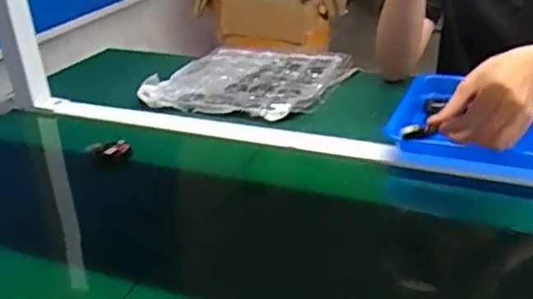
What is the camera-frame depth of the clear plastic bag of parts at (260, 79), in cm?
96.6
